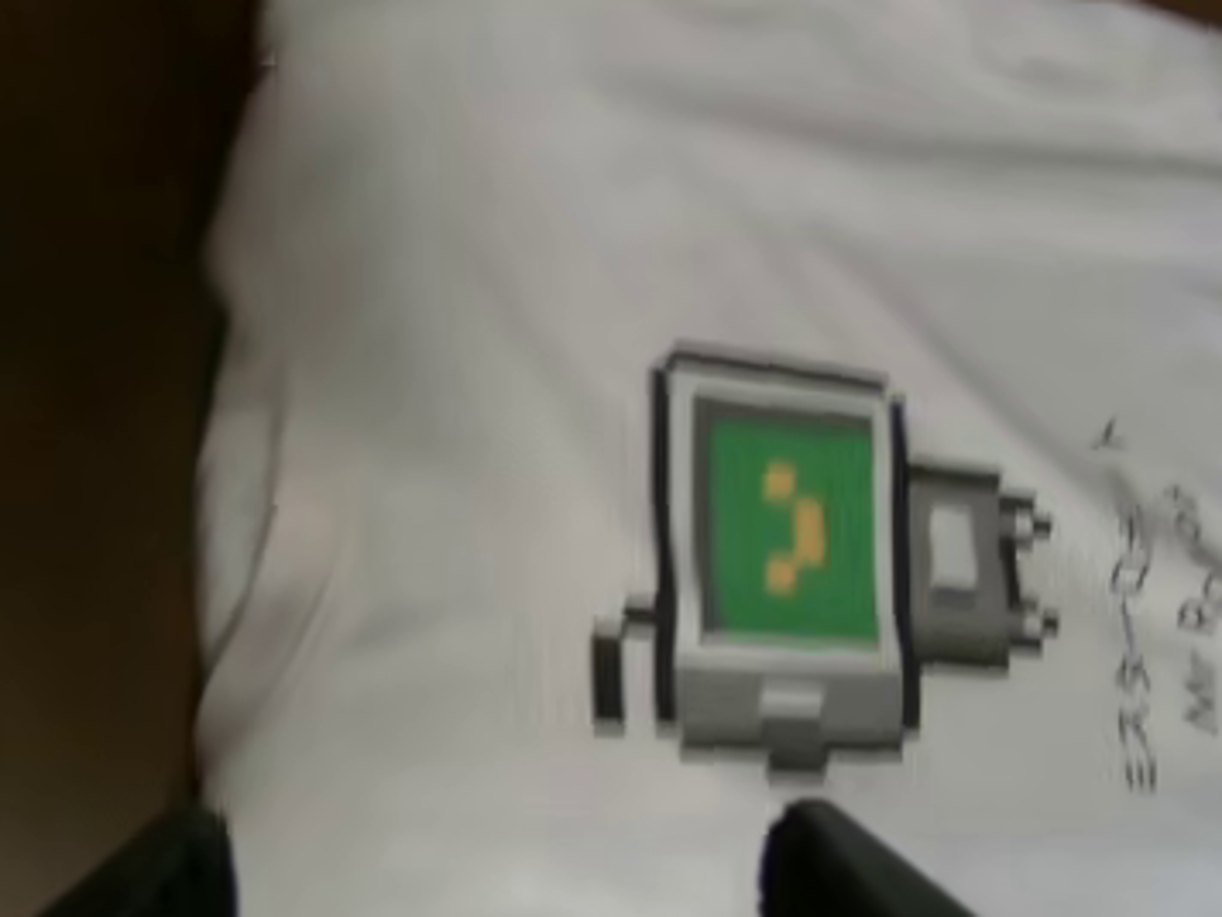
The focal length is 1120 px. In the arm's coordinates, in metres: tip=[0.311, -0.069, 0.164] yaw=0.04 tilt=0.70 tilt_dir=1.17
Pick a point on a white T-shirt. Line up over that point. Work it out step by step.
White T-shirt: at (530, 259)
Spot straight below the gripper: (240, 728)
Error right in the picture ≈ 0.071 m
Error up in the picture ≈ 0.121 m
Picture right, in the arm's axes = (cos(yaw), sin(yaw)) = (cos(0.04), sin(0.04)) = (0.999, 0.040)
Picture up, in the arm's axes = (-sin(yaw), cos(yaw)) = (-0.040, 0.999)
Move = error right * picture right + error up * picture up = 0.071 * (0.999, 0.040) + 0.121 * (-0.040, 0.999) = (0.066, 0.124) m
Goal = tip + move = (0.311, -0.069) + (0.066, 0.124) = (0.377, 0.055) m
Distance to move = sqrt(0.066^2 + 0.124^2) = 0.140 m
Lined up to begin with (within 0.02 m)? 0.140 >= 0.02, so no
